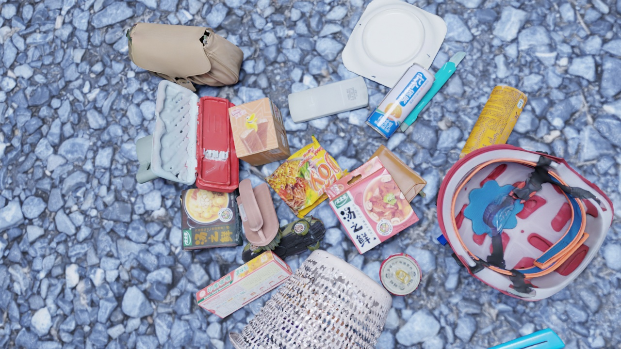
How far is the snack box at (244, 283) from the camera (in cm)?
78.4
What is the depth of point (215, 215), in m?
0.81
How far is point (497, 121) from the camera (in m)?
0.72
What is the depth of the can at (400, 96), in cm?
78.4
